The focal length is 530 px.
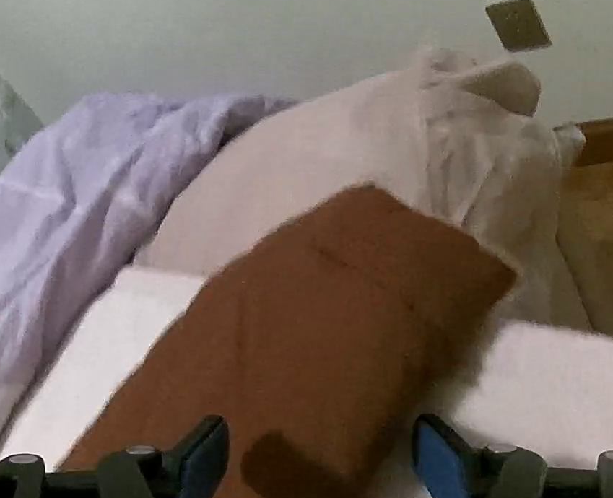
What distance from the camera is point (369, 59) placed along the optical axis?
1.04 meters

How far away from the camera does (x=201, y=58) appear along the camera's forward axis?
1289mm

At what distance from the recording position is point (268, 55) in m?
1.18

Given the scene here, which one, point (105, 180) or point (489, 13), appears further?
point (489, 13)

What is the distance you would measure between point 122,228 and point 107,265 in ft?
0.11

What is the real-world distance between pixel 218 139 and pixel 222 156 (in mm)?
77

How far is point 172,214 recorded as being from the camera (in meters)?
0.39

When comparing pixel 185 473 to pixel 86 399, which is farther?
pixel 86 399

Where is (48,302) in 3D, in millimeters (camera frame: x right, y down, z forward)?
(-203, 39, 388)

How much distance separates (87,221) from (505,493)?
409 mm

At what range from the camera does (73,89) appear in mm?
1697

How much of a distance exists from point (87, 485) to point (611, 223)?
969 mm

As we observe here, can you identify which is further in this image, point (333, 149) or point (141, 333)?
point (333, 149)

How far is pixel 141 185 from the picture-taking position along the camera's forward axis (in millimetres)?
445

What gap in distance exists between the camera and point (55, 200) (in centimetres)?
54.0

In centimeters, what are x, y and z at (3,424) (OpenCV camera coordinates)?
(-23.2, 12.8, 34.7)

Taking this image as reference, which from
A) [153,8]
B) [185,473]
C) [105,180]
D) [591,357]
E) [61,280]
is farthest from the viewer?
[153,8]

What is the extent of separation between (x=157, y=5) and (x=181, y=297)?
116.2 centimetres

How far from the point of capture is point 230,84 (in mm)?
1317

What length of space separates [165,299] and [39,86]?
190.2cm

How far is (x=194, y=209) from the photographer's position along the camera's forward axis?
361 millimetres

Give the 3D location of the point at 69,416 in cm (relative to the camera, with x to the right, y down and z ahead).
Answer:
(-13.3, 9.1, 27.0)

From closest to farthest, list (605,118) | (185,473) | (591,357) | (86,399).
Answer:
1. (185,473)
2. (591,357)
3. (86,399)
4. (605,118)
